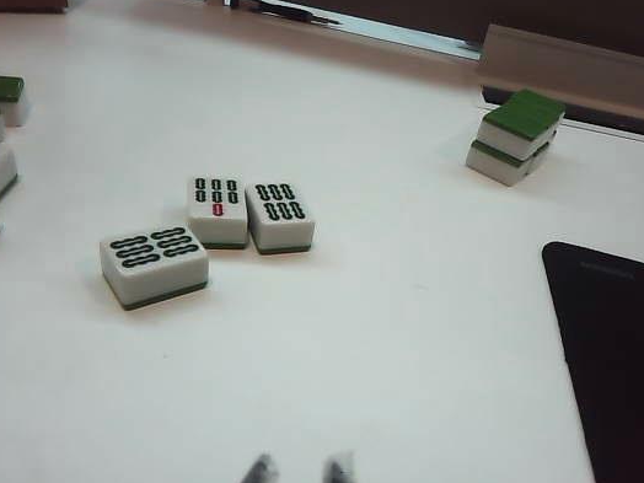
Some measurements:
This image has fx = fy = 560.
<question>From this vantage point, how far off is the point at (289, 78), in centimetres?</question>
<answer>56.5 cm</answer>
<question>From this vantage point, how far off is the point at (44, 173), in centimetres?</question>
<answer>36.6 cm</answer>
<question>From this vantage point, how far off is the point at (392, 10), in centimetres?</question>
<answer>66.3 cm</answer>
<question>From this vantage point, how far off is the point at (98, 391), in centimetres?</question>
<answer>24.0 cm</answer>
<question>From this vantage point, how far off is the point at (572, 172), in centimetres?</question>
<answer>49.6 cm</answer>
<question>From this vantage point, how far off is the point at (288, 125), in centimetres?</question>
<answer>47.8 cm</answer>
